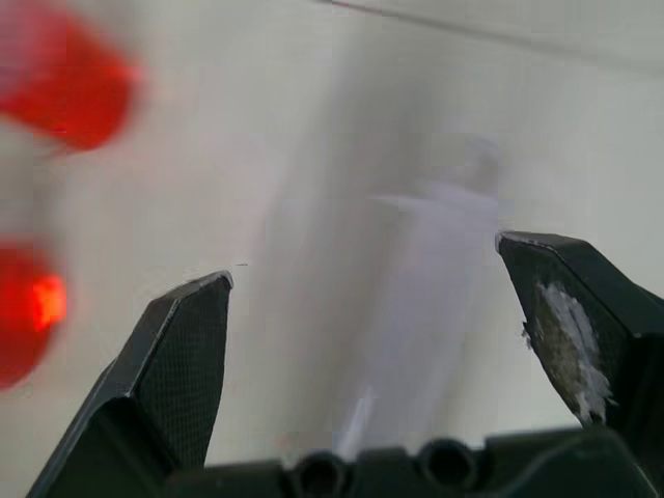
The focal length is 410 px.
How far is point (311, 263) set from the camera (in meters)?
0.178

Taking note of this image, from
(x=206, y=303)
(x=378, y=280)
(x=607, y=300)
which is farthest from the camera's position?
(x=378, y=280)

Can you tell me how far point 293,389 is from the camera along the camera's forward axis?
0.154m

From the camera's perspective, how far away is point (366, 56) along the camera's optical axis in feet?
0.639

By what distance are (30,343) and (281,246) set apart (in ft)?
0.418

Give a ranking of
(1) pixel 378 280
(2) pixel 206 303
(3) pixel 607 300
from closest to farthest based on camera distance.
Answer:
(3) pixel 607 300 < (2) pixel 206 303 < (1) pixel 378 280

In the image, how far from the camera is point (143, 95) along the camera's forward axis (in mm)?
206

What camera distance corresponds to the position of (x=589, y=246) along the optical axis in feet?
0.243

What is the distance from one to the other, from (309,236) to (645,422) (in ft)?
0.451

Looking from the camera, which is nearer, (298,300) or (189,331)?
(189,331)

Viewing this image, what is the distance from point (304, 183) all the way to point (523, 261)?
4.66 inches

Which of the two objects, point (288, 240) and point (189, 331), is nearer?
point (189, 331)

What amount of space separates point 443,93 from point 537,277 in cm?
12.9

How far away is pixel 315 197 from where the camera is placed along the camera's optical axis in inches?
7.31

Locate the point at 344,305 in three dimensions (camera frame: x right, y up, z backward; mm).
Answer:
(7, -23, -168)

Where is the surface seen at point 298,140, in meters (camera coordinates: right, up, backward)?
(-0.014, 0.051, -0.192)

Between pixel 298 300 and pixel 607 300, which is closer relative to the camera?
pixel 607 300

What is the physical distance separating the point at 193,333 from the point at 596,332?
68mm

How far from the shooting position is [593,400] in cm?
6.6

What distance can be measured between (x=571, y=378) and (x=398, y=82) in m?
0.155

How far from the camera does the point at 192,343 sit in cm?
7.5

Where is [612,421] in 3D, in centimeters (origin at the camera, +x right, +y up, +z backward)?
(4.3, -2.6, -6.2)

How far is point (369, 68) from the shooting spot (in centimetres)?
19.3
